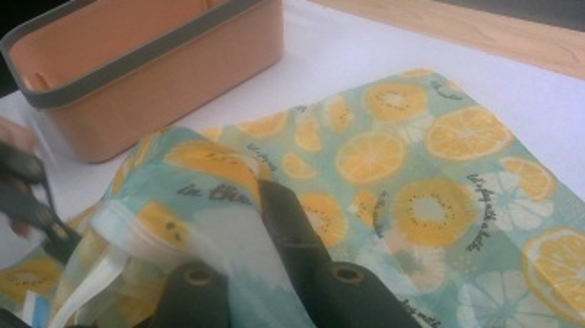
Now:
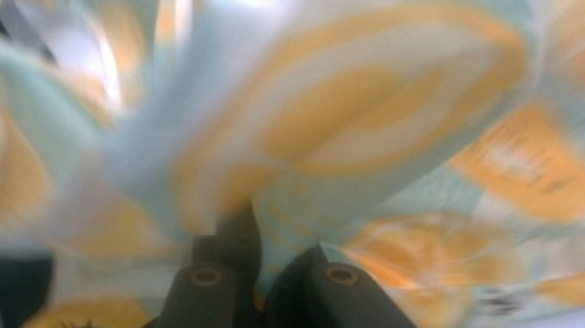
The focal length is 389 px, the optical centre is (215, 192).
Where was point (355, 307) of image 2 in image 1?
on the gripper
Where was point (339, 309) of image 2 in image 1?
on the gripper
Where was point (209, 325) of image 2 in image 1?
on the gripper
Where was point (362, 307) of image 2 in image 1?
on the gripper
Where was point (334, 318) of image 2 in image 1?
on the gripper
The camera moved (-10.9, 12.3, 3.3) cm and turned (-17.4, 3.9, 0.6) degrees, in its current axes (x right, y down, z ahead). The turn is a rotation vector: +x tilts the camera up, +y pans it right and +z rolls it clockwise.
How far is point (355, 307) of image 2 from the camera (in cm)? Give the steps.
In image 1: it moves with the camera, so can't triangulate
Depth: about 6.8 cm
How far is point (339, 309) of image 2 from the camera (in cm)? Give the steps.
In image 1: it moves with the camera, so can't triangulate
Depth: about 6.8 cm
